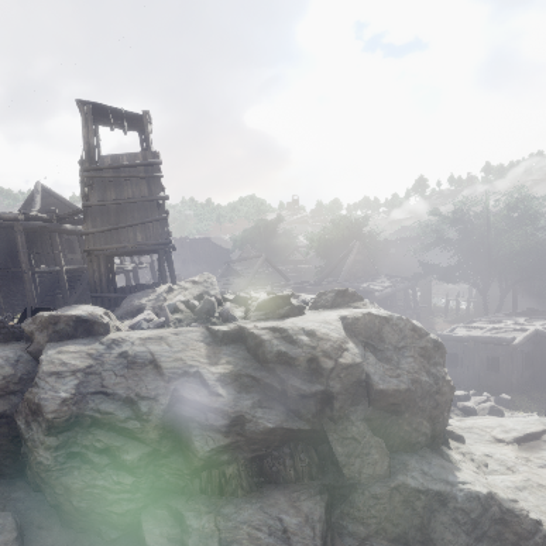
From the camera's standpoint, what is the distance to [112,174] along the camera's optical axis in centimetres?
1946

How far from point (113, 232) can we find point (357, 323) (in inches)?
487

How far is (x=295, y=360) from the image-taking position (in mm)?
9885

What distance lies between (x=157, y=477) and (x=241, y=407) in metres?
2.44

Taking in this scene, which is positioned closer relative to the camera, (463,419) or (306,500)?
(306,500)

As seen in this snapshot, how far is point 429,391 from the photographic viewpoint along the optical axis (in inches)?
458

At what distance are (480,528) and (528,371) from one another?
19169mm

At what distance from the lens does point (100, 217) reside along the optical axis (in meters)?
19.4

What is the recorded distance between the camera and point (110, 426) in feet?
30.6

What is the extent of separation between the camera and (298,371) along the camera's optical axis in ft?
32.6

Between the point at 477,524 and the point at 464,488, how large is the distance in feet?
2.38

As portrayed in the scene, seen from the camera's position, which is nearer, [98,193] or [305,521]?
[305,521]

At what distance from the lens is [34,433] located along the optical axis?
9415mm

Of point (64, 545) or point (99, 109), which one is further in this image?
point (99, 109)

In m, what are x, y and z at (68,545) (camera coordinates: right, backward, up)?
(-4.59, -8.98, -6.11)

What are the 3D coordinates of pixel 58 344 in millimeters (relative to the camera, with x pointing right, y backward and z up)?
(-5455, -10863, -1835)

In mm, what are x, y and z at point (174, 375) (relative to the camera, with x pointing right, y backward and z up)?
(-2252, -9859, -2358)

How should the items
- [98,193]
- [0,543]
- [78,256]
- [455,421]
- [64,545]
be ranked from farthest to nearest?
[78,256] → [98,193] → [455,421] → [64,545] → [0,543]

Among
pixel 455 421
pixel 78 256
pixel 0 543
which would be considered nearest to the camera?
pixel 0 543

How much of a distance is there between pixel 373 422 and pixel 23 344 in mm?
10249

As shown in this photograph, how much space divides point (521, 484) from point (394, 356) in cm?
525

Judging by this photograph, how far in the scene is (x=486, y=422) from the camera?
1677 centimetres

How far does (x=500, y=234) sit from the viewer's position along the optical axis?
139 feet
